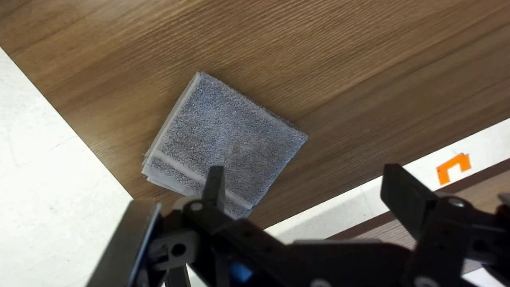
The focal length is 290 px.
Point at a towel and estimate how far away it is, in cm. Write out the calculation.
Location: (220, 130)
Edges: (166, 120), (271, 183)
Span in pixels = sqrt((271 - 166)^2 + (183 - 120)^2) = 122 px
Actual span: about 16.0 cm
Depth = focal length * actual span / span in pixels = 290 * 16.0 / 122 = 38.0 cm
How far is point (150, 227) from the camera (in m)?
0.100
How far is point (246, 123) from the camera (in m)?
0.365
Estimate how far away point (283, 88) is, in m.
0.377
